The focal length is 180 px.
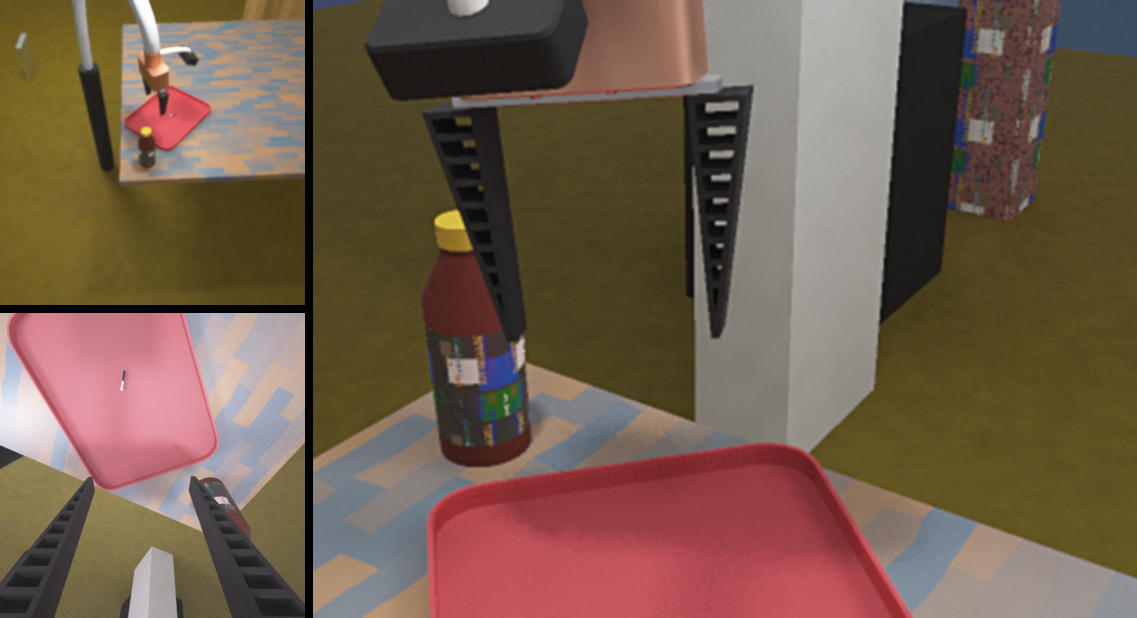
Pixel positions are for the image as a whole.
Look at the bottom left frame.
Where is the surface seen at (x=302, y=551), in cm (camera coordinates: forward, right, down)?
(132.1, 102.8, 59.7)

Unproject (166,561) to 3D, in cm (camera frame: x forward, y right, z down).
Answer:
(131.7, 9.5, 71.1)

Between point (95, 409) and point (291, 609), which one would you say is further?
point (95, 409)

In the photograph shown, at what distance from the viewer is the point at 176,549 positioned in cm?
137.7

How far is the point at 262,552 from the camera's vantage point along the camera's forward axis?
4.408ft

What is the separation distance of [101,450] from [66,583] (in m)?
1.964

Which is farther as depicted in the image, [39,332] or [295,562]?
[295,562]

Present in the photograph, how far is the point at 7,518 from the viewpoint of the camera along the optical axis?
1328 millimetres

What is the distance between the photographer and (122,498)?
1196 mm

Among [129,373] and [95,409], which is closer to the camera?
[129,373]

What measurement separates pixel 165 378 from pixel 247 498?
251 mm

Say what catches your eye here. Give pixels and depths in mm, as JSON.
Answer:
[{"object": "bolt", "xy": [123, 381], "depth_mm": 249}, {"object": "tray", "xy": [107, 415], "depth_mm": 275}]

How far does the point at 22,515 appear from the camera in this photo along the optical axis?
1311 mm

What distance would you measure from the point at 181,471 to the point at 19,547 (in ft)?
6.081

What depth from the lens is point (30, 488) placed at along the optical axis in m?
1.193

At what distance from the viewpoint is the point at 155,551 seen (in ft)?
4.418

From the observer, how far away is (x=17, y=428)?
0.957ft

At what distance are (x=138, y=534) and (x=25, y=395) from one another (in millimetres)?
1249
